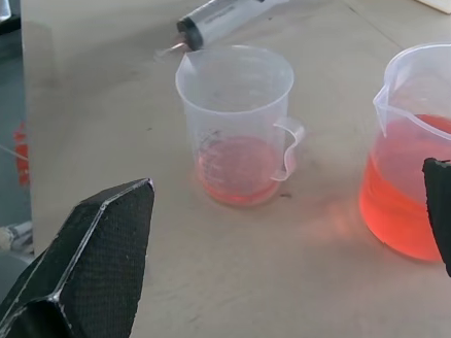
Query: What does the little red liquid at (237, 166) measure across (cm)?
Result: 5.5 cm or so.
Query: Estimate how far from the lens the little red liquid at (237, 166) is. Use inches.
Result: It's roughly 10.2 in from the lens.
